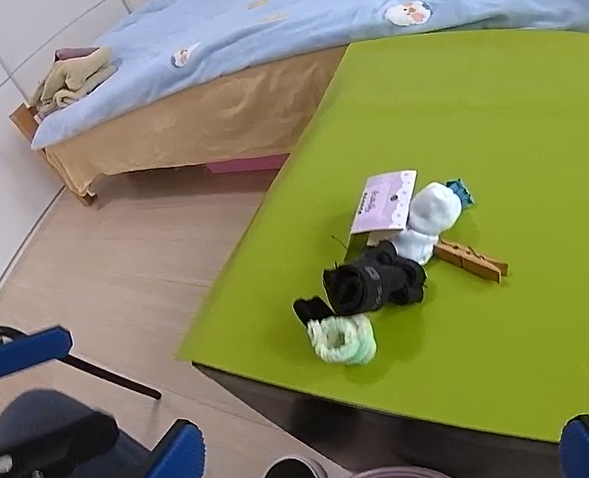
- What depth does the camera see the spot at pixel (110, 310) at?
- 1.159 metres
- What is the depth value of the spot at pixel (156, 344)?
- 0.979 metres
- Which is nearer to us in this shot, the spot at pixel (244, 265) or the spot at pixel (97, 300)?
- the spot at pixel (244, 265)
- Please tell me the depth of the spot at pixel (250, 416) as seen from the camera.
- 0.743 metres
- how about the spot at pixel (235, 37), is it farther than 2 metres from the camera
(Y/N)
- N
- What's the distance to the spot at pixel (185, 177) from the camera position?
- 1.443 metres
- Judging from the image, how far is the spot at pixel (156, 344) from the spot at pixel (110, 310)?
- 0.275 metres
